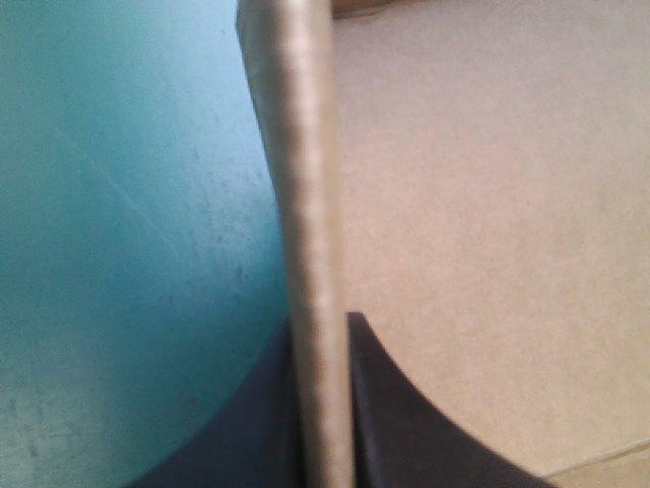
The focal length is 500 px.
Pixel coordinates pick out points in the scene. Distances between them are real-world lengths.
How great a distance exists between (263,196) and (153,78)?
96 millimetres

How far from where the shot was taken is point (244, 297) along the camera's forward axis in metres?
0.29

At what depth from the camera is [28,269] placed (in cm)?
27.4

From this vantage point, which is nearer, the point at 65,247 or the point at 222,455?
the point at 222,455

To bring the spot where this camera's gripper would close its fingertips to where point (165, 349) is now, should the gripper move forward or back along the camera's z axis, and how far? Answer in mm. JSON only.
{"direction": "forward", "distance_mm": 156}

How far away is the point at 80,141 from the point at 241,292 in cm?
12.6

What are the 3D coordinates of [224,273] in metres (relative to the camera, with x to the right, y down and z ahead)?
(-0.055, 0.031, 0.287)

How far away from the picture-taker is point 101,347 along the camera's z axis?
272 millimetres

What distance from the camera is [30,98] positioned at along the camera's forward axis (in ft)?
0.95

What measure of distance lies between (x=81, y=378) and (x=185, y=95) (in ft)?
0.55

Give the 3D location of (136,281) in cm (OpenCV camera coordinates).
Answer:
(-10.2, 3.4, 28.0)

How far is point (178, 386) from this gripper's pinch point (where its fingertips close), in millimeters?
182

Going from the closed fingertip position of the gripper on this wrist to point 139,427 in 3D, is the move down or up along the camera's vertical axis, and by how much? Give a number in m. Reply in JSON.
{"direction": "down", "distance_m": 0.079}

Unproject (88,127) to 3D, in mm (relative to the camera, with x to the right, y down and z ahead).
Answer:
(-133, -53, 291)

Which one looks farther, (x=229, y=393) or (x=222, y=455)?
(x=229, y=393)

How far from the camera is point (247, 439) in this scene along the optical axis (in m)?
0.07

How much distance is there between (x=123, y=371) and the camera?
0.891 ft

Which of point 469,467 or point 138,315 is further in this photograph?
point 138,315

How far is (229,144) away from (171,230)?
0.06m

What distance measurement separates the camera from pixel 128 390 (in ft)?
0.89

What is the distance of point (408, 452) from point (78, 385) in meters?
0.25

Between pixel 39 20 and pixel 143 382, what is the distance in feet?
0.72

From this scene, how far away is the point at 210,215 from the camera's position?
0.956 ft

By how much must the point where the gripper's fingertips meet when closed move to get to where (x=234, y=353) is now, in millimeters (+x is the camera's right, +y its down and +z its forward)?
(-50, 43, 160)

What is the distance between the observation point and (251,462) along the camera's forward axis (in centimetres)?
6.4
